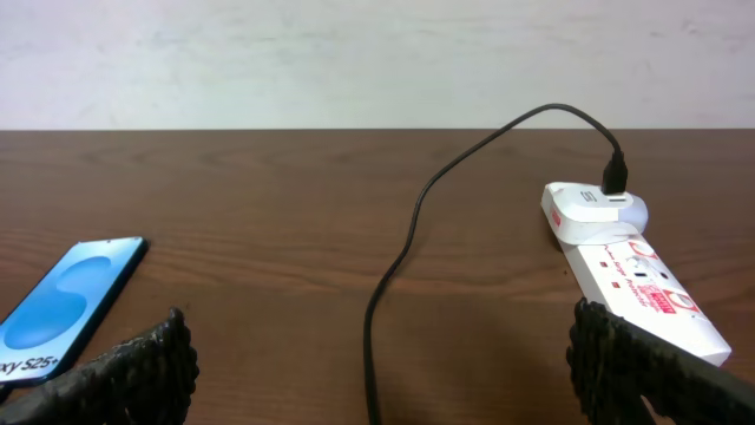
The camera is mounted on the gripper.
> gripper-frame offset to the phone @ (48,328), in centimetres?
Move the gripper 25.2 centimetres left, 13.3 centimetres down and 15.5 centimetres forward.
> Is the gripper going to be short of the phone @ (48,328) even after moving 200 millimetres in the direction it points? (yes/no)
no
